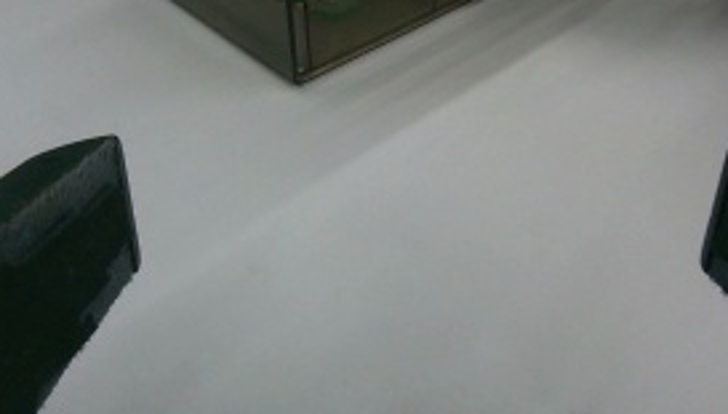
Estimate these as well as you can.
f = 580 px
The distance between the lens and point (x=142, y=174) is 7 in.
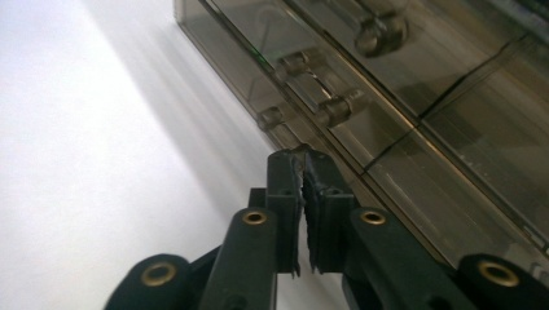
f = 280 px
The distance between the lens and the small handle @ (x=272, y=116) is 5 in.
